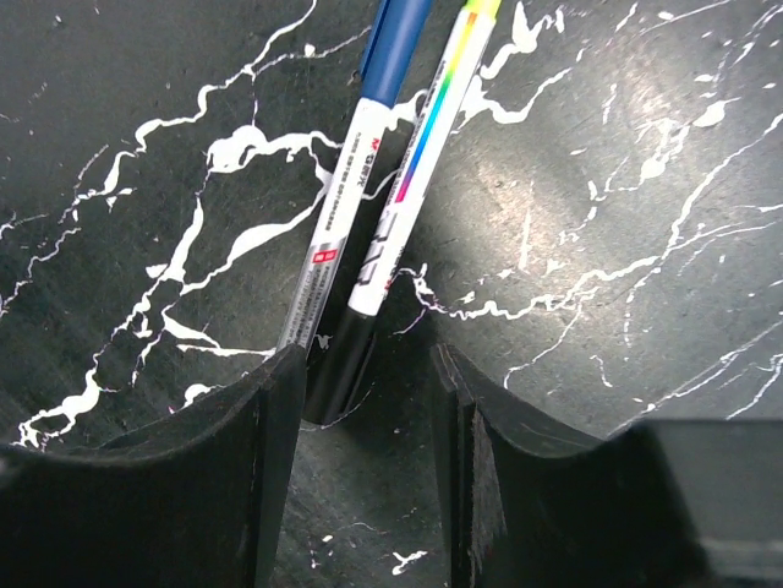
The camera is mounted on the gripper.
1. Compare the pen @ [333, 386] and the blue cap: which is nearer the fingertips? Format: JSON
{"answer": "pen"}
